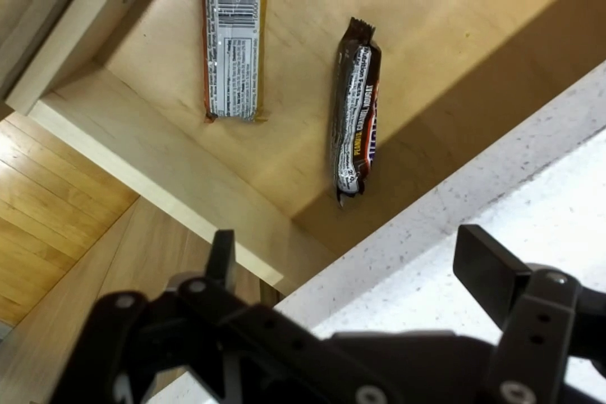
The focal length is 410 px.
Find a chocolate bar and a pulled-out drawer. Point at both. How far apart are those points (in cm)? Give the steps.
Chocolate bar: at (356, 111), depth ≈ 29.6 cm
Pulled-out drawer: at (159, 173), depth ≈ 26.3 cm
Offset in the image plane ≈ 14.1 cm
Depth offset = 29.6 - 26.3 = 3.3 cm
Total distance = sqrt(offset in the image plane^2 + depth offset^2) = sqrt(14.1^2 + 3.3^2) = 14.5 cm
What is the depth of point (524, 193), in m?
0.182
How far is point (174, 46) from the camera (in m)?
0.294
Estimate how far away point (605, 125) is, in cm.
16.8
